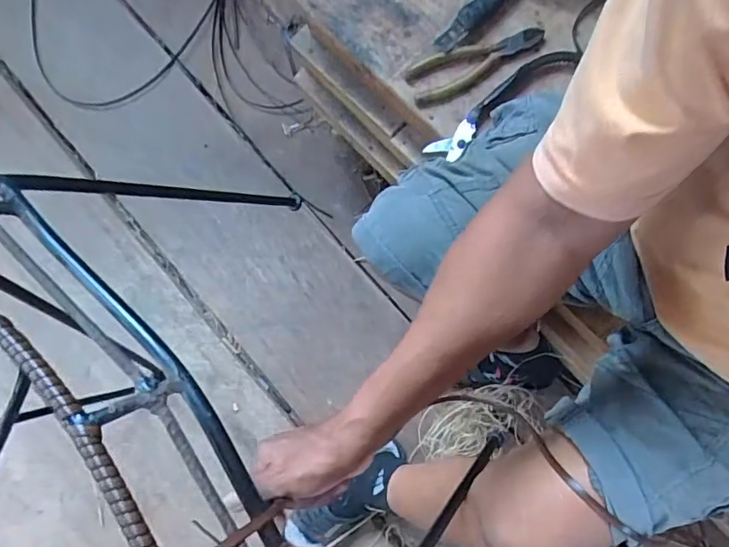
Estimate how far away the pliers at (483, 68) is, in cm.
61.6
